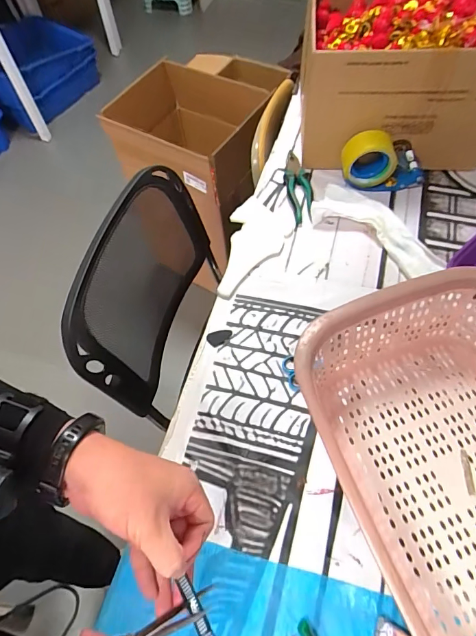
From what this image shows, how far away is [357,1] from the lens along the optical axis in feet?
2.828

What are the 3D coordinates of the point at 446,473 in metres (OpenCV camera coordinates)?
(0.222, 0.166, 0.417)

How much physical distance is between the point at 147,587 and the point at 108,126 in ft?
4.045

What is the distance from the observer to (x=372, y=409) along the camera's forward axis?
0.456 metres

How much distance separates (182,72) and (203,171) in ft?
1.858

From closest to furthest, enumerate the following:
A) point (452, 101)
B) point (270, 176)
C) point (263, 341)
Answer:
1. point (263, 341)
2. point (452, 101)
3. point (270, 176)

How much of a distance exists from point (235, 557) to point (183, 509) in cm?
20.8

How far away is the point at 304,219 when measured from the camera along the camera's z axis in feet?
2.517

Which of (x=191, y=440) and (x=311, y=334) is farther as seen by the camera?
(x=191, y=440)

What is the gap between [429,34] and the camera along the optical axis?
2.347 feet

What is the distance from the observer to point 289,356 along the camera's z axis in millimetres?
618

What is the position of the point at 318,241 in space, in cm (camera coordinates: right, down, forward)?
(15.3, -14.5, 74.3)

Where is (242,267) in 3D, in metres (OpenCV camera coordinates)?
(0.008, -0.092, 0.710)

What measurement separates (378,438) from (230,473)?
20.3cm

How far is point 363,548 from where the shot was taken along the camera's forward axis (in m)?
0.480

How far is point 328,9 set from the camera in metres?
0.903

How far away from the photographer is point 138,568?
1.066 feet

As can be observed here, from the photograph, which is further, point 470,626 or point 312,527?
point 312,527

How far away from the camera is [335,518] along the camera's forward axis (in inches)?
19.76

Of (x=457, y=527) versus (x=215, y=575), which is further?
(x=215, y=575)

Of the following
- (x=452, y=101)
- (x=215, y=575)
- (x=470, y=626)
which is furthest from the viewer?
(x=452, y=101)

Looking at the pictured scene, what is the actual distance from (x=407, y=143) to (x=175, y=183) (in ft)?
1.590

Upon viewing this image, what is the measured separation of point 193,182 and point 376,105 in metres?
0.567
